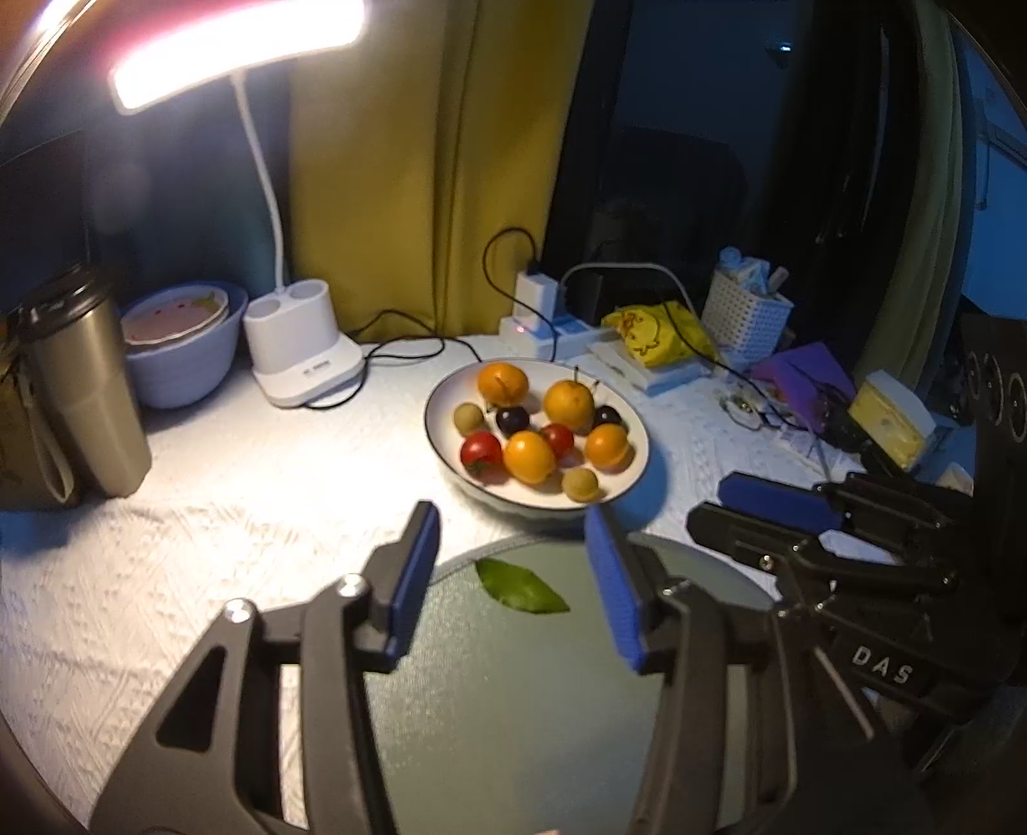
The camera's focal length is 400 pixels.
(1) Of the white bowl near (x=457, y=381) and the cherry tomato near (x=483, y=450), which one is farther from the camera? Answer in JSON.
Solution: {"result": "white bowl"}
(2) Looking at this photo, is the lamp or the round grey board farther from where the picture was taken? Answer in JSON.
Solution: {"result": "lamp"}
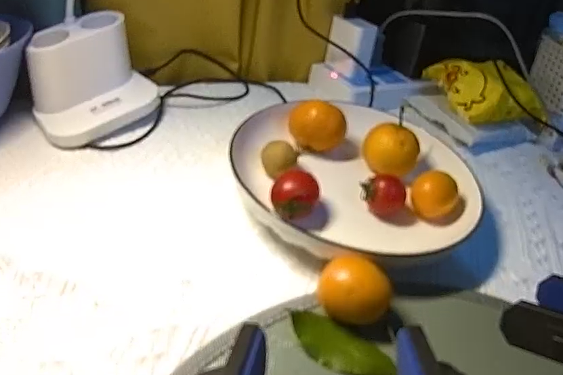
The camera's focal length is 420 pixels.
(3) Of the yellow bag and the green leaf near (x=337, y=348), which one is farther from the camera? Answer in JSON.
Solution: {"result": "yellow bag"}
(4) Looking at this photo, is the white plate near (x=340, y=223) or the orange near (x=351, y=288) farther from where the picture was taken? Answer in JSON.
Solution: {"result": "white plate"}
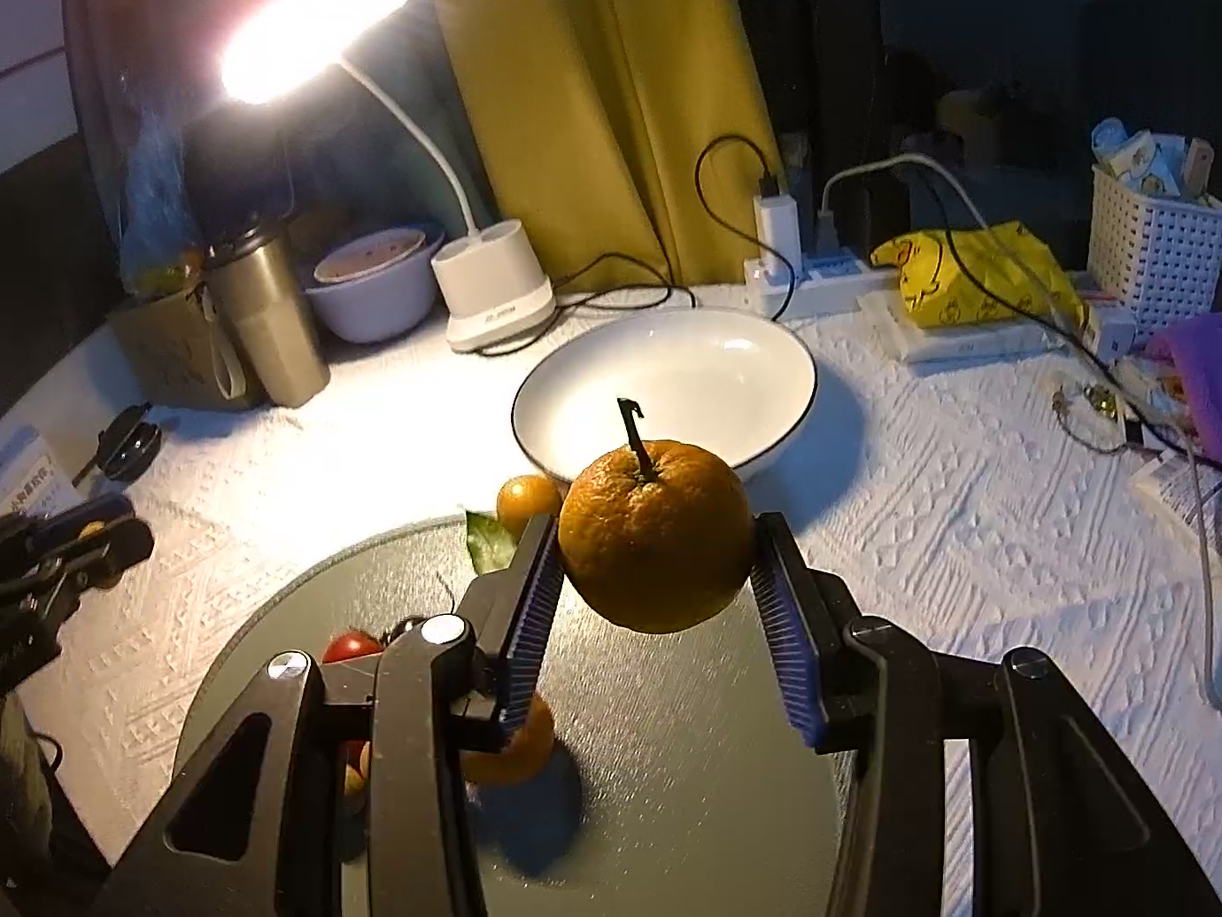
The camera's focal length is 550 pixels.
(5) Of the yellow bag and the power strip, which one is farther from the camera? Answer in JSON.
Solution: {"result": "power strip"}
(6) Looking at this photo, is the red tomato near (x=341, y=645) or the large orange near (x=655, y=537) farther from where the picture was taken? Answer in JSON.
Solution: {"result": "red tomato"}
